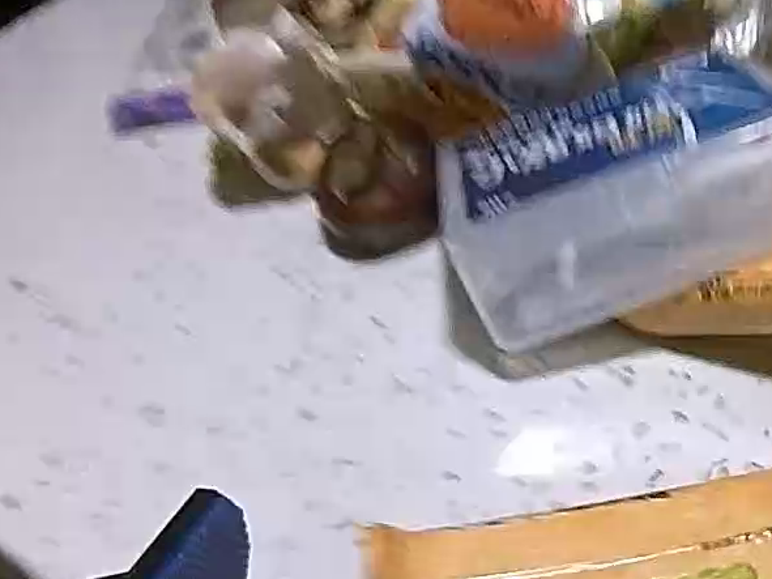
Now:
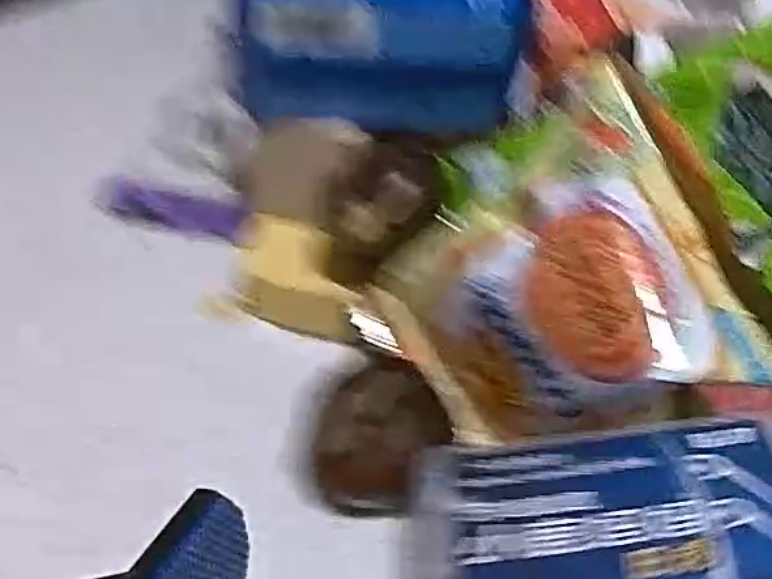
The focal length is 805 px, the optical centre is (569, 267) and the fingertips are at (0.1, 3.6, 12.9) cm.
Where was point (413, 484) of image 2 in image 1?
[430, 182]
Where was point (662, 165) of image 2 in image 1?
out of view
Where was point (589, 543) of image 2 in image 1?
[567, 151]
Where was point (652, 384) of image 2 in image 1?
[581, 41]
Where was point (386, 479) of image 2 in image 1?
[399, 207]
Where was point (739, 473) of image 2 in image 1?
[688, 76]
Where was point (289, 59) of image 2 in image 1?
out of view
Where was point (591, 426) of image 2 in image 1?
[552, 100]
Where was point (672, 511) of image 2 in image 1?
[632, 113]
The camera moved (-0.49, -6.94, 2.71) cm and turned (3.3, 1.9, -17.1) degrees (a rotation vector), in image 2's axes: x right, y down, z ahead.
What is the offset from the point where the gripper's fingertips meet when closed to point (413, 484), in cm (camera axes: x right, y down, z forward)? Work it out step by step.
In image 1: (430, 182)
Lens distortion: small
Corrected for the turn = (430, 182) rotated by (-3.3, -1.9, 17.1) degrees = (428, 187)
Shift in y = 187 - 484 = -297 px
Pixels from centre = 187 - 267 = -80 px
Depth = (focal length * move down - pixels from centre * move ahead) / shift = (805 * (-6.94) - (-80) * 2.71) / (-297) = (-5586.7 - (-216.8)) / (-297) = -5369.9 / (-297) = 18.1 cm
Right of the camera ≈ -3.6 cm
Down from the camera ≈ 5.1 cm
Offset = (right, down, depth) - fingertips = (-3.6, 5.1, 18.1) - (0.1, 3.6, 12.9) = (-3.7, 1.5, 5.2) cm
Is that point where the fingertips would close? no
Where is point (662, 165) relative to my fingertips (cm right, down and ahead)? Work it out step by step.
In image 1: out of view, so can't triangulate
Depth ≈ 18.5 cm
Right of the camera = (x - centre x) * depth / focal length = (662 - 569) * 18.5 / 805 = 2.1 cm
Down from the camera = (y - centre y) * depth / focal length = (165 - 267) * 18.5 / 805 = -2.3 cm
Offset = (right, down, depth) - fingertips = (2.1, -2.3, 18.5) - (0.1, 3.6, 12.9) = (2.0, -5.9, 5.6) cm
Is that point where the fingertips would close? no
